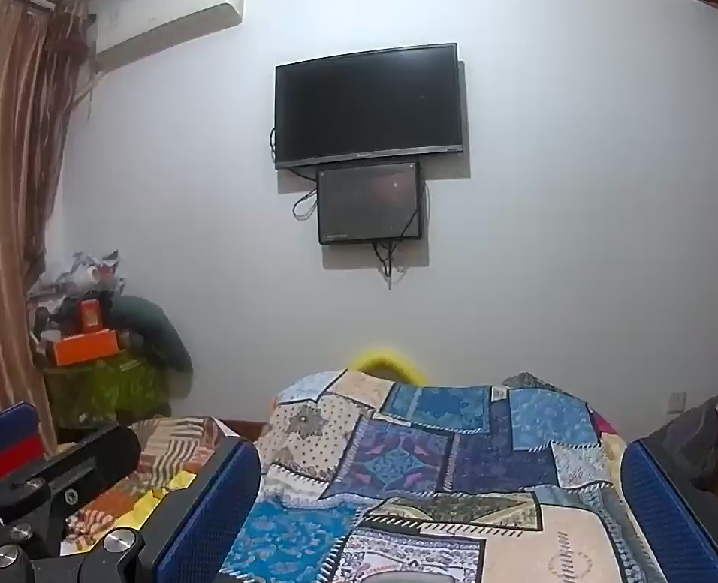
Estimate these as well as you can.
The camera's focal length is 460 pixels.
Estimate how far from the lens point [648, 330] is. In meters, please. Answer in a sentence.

It's 1.56 meters away.

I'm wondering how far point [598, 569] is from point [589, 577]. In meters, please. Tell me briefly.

Around 0.02 meters, point to point.

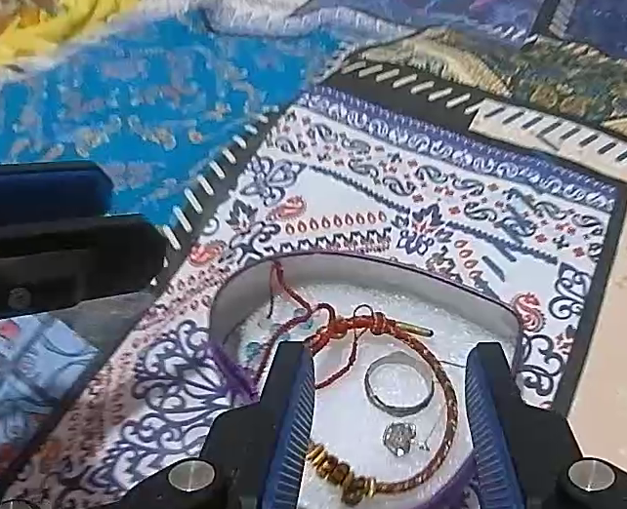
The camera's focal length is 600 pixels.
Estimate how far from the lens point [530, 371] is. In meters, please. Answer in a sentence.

It's 0.21 meters away.

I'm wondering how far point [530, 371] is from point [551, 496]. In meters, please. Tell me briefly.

Around 0.14 meters, point to point.

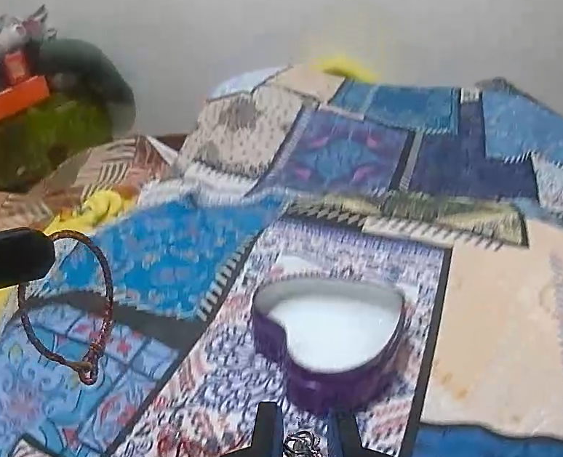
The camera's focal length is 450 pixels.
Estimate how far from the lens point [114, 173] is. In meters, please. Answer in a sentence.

It's 1.20 meters away.

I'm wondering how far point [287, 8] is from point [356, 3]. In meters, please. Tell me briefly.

Around 0.25 meters, point to point.

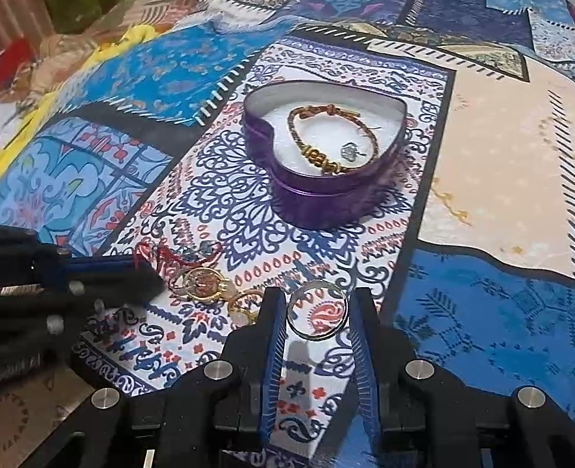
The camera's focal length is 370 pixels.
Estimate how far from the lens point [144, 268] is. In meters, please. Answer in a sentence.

It's 0.17 meters away.

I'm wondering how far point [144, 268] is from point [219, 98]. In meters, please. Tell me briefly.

Around 0.17 meters, point to point.

